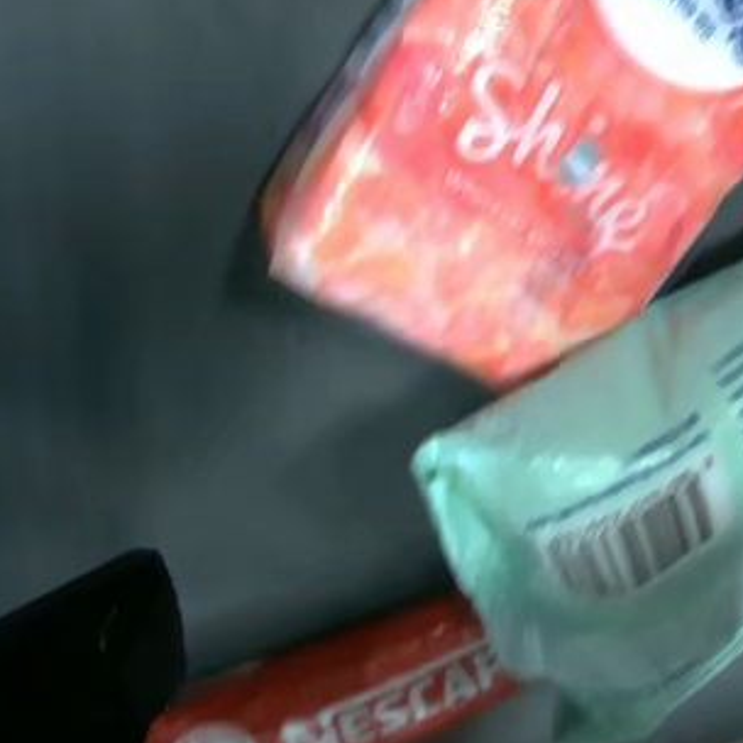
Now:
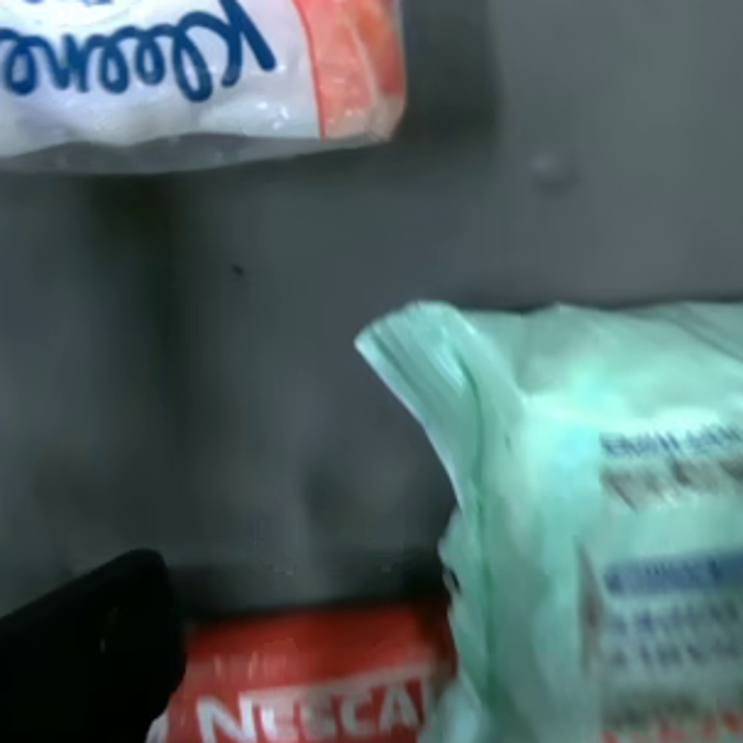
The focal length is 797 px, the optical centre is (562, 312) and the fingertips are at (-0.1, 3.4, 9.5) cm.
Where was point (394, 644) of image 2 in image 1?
[440, 634]
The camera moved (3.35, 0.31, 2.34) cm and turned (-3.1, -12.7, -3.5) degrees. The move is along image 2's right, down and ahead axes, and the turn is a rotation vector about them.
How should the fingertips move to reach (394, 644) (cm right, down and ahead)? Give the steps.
Match in image 1: (440, 634)
Lens distortion: small
Corrected for the turn = (440, 634) rotated by (3.1, 12.7, 3.5) degrees = (601, 579)
Shift in x = 601 - 394 = 207 px
Pixels from centre = 601 - 562 = 39 px
Depth = (focal length * move right - pixels from centre * move ahead) / shift = (797 * 3.35 - 39 * 2.34) / 207 = (2669.95 - 91.26) / 207 = 2578.69 / 207 = 12.5 cm
Right of the camera = (x - centre x) * depth / focal length = (394 - 562) * 12.5 / 797 = -2.6 cm
Down from the camera = (y - centre y) * depth / focal length = (644 - 312) * 12.5 / 797 = 5.2 cm
Offset = (right, down, depth) - fingertips = (-2.6, 5.2, 12.5) - (-0.1, 3.4, 9.5) = (-2.5, 1.8, 3.0) cm
Between the fingers? no
